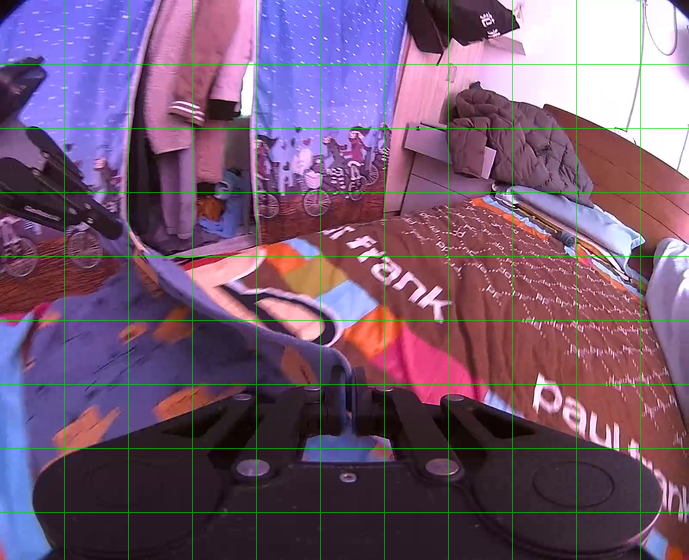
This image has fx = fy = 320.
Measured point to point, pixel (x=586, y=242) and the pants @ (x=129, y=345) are 1.370 meters apart.
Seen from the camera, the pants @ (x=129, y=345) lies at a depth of 0.248 meters.
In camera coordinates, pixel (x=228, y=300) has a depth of 0.374 meters.
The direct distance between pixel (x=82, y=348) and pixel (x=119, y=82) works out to 0.611 meters.
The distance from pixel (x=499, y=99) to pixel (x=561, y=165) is 0.417 meters.
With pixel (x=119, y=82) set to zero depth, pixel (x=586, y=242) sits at 0.540 meters.
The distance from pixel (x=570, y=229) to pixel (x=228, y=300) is 1.254 meters.
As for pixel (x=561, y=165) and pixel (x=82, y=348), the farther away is pixel (x=561, y=165).
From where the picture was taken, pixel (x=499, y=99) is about 1.175 meters away.
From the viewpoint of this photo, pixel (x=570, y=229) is 1.039 meters away.
